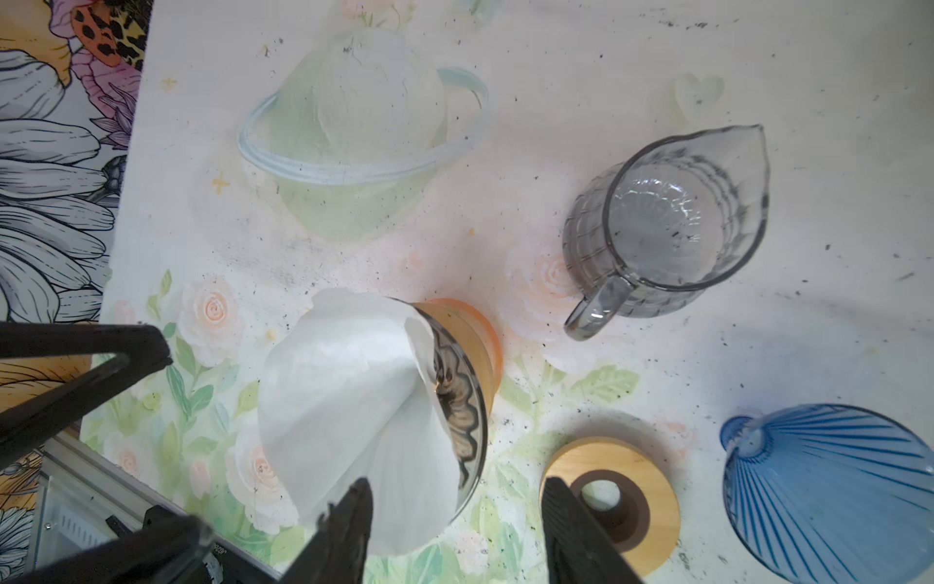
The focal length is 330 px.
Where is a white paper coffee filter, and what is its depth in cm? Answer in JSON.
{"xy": [326, 361], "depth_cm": 15.6}
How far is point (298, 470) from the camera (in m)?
0.153
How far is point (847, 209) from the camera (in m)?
0.229
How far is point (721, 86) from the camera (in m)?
0.245
